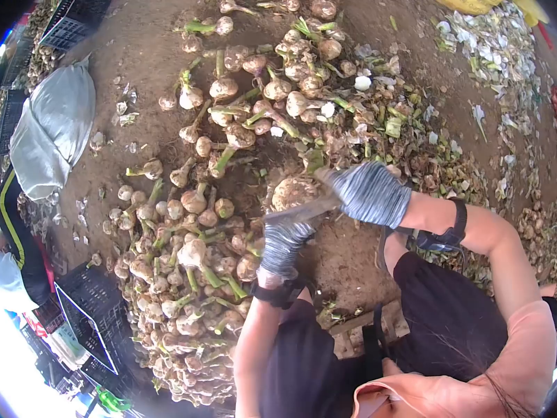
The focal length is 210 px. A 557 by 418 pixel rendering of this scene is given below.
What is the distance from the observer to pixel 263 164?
504 millimetres

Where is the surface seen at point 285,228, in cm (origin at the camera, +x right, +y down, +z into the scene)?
(1.0, 2.8, 30.6)

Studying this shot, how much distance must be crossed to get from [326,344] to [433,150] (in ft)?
1.685

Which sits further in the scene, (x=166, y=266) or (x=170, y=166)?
(x=170, y=166)

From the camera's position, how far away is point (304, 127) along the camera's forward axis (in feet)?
1.549

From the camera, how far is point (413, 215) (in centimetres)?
25.1

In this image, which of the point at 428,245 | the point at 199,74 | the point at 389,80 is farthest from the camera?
the point at 199,74

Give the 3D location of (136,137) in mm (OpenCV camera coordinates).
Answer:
(-440, -220, 528)

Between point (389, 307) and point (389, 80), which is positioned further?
point (389, 307)

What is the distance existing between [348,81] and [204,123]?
37.8cm

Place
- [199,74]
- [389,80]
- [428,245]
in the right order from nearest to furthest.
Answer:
[428,245]
[389,80]
[199,74]

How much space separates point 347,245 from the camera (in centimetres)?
54.0

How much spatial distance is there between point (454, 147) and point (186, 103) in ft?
2.523

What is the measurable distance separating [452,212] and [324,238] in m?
0.341

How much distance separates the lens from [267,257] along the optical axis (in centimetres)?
31.5

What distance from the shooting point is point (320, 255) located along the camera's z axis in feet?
1.815

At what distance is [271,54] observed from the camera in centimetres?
42.9

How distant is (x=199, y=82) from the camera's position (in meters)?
0.474

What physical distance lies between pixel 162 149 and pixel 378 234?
25.17 inches

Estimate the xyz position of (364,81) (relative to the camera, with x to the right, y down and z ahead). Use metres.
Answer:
(0.201, -0.303, 0.413)

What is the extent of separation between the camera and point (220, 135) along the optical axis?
50.7cm

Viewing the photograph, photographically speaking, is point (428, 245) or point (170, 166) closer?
point (428, 245)

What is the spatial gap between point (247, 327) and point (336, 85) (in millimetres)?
534
